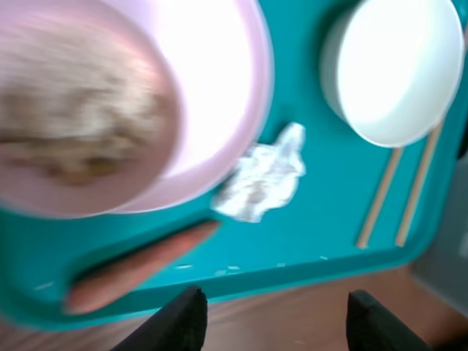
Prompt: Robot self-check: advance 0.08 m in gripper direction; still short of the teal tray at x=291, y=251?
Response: yes

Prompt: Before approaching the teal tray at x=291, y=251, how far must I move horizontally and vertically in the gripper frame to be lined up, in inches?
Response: right: 0.5 in; down: 5.2 in

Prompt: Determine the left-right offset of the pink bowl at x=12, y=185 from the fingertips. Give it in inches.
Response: left: 5.9 in

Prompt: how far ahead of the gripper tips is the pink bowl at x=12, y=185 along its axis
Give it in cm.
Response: ~9.6 cm

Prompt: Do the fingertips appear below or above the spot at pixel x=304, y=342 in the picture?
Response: above

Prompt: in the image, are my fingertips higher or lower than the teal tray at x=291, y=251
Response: lower

